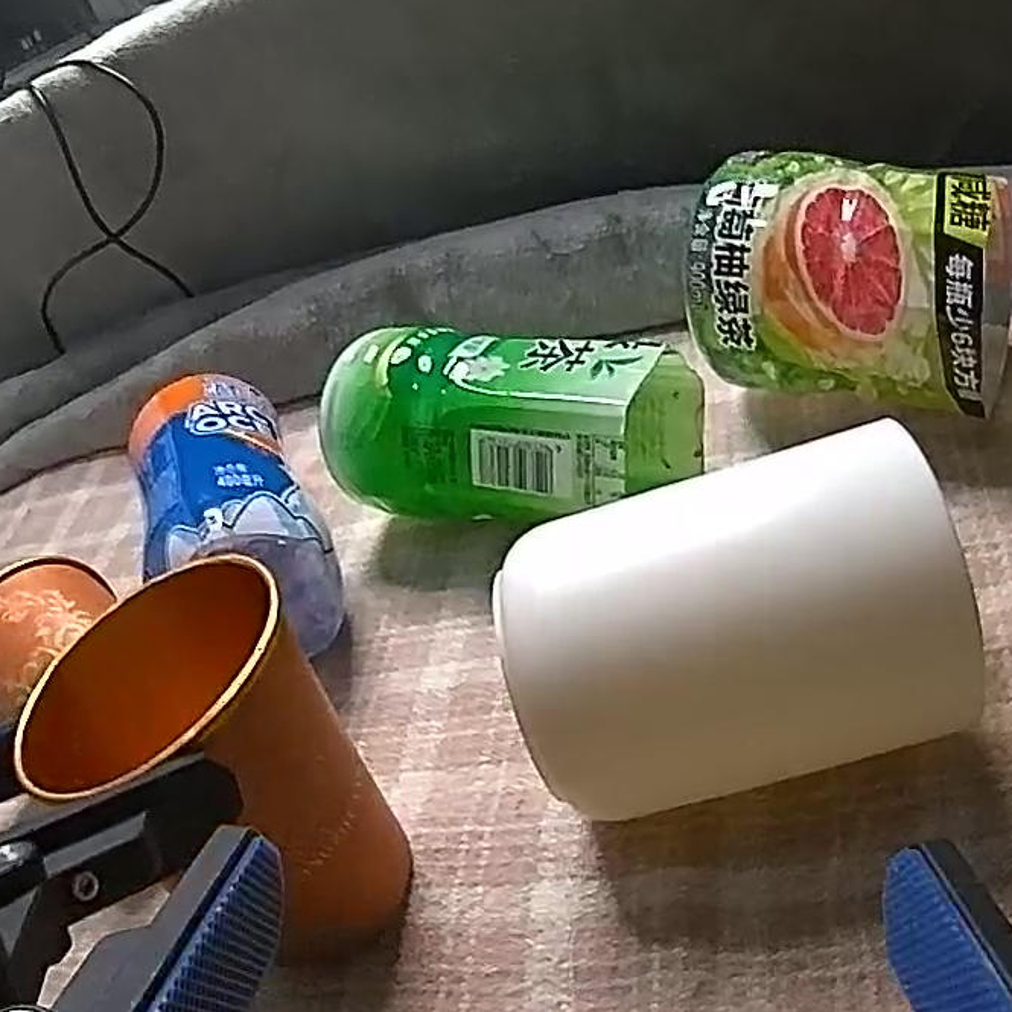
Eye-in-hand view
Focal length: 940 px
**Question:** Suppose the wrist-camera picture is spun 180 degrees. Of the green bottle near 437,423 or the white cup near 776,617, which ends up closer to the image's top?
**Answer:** The white cup.

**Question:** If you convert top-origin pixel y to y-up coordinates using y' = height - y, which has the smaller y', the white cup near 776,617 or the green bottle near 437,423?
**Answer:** The white cup.

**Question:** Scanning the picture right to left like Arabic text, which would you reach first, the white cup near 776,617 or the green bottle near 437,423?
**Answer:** The white cup.

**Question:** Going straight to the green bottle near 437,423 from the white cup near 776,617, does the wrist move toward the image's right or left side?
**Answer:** Left.

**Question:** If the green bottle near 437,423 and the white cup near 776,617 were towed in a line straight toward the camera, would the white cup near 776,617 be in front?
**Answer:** Yes.

